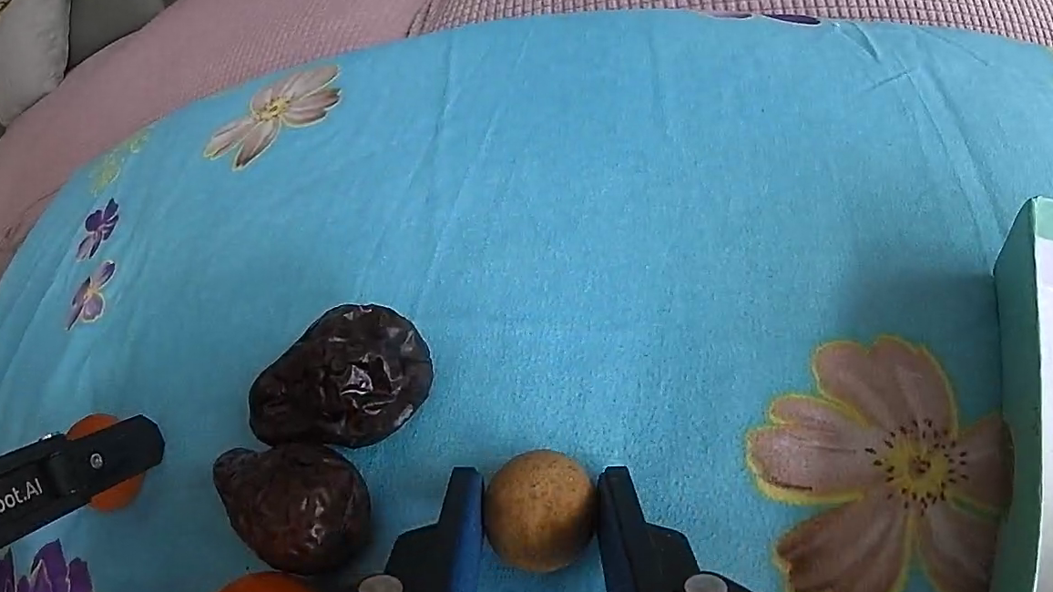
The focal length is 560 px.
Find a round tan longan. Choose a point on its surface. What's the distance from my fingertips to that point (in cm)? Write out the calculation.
Where the fingertips would meet: at (538, 495), depth: about 12.9 cm
Round tan longan: at (538, 510), depth: about 11.0 cm
Ahead = object depth - fingertip depth = 11.0 - 12.9 = -1.9 cm
Right of the fingertips: about 0.0 cm
Down from the fingertips: about -0.2 cm
Straight-line distance = sqrt(ahead^2 + right^2 + down^2) = sqrt((-1.9)^2 + 0.0^2 + (-0.2)^2) = 1.9 cm
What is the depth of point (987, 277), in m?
0.123
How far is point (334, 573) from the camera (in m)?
0.126
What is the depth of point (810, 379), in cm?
12.5
